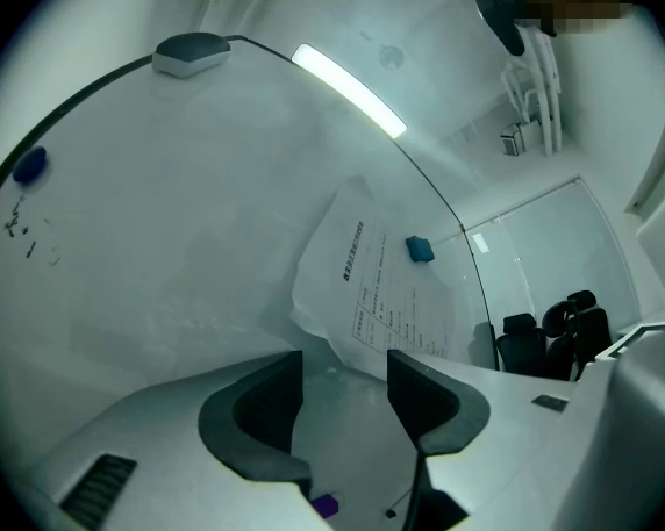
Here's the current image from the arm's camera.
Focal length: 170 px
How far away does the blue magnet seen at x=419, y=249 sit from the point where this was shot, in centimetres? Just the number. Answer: 24.8
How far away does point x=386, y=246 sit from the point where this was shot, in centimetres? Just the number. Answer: 21.2
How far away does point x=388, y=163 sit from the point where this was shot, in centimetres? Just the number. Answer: 35.2
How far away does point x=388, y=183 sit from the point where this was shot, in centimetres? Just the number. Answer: 30.1
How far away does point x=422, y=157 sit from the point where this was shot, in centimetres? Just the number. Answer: 250.3
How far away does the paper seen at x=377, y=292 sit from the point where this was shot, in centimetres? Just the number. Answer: 17.1
